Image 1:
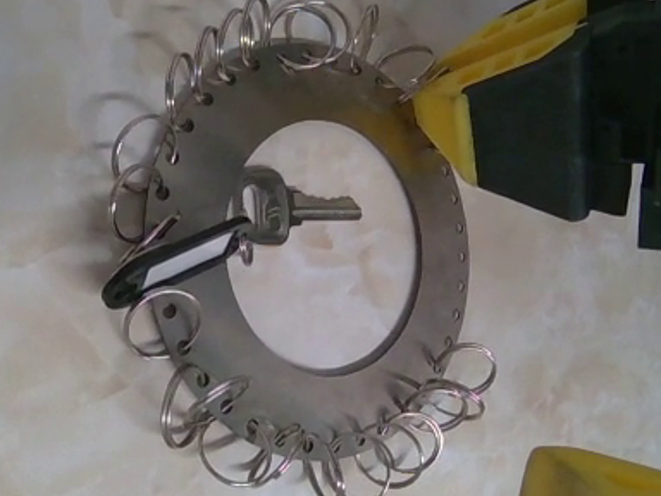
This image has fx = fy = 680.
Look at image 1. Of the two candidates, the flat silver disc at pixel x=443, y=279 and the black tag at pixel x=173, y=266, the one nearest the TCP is the black tag.
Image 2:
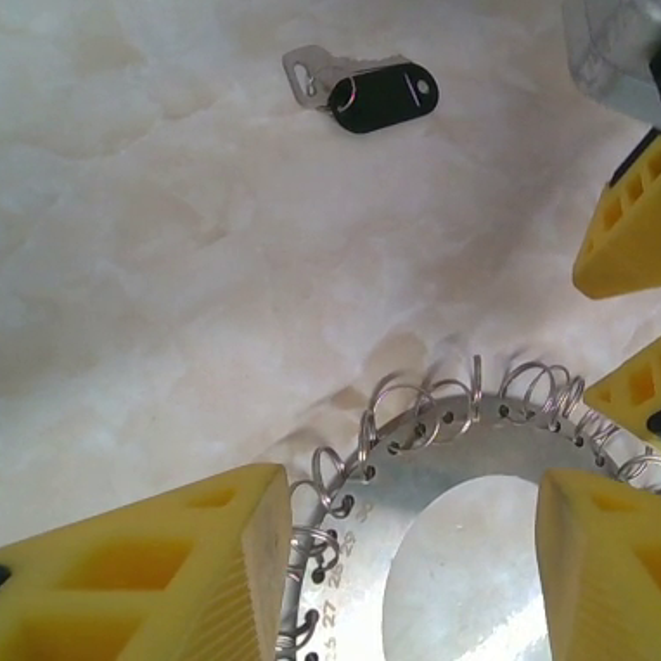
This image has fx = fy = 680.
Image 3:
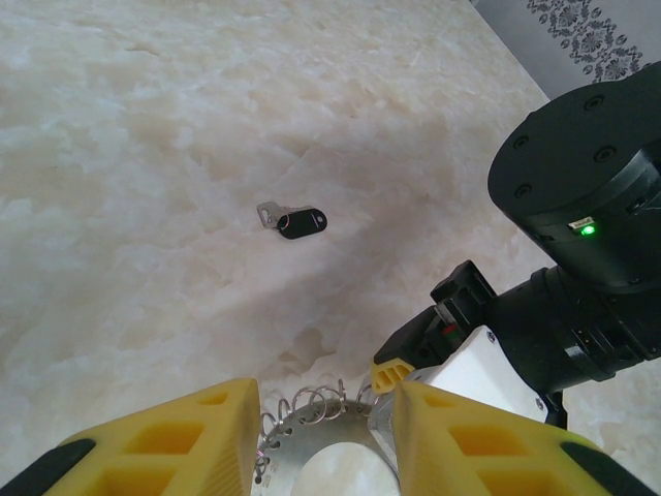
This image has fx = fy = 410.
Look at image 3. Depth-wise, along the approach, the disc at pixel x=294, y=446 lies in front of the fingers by 0.115 m.
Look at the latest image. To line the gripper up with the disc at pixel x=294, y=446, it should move 0.021 m left and 0.161 m down.
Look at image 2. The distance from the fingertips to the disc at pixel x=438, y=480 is 0.144 m.
